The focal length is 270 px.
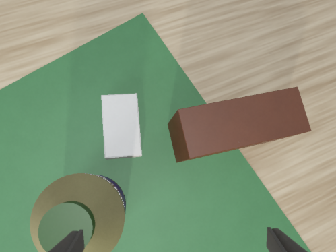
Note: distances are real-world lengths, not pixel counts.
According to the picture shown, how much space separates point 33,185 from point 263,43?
12.57 inches

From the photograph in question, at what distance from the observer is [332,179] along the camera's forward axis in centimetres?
33.0

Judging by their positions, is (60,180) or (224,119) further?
(224,119)

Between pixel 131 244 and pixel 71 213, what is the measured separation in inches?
5.77

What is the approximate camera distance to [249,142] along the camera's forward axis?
25.0cm

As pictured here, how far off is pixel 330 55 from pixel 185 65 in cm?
19.9

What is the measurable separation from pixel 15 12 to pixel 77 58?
90 millimetres

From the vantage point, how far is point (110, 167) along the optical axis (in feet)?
0.970

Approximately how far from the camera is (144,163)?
30.2 cm

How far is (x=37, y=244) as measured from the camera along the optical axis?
0.185m

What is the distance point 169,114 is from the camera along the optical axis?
31.6 centimetres

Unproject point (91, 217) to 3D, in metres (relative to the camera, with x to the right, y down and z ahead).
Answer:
(-0.046, 0.055, 0.164)

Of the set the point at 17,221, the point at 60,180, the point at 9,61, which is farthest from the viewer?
the point at 9,61

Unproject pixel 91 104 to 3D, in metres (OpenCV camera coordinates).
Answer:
(-0.085, -0.025, 0.306)

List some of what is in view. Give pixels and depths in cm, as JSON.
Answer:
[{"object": "block", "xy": [237, 123], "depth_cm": 25.2}, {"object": "bottle", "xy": [79, 214], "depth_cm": 15.9}]

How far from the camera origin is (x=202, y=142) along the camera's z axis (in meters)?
0.244

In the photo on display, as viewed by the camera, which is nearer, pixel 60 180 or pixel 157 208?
pixel 60 180

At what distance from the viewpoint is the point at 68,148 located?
29.3cm
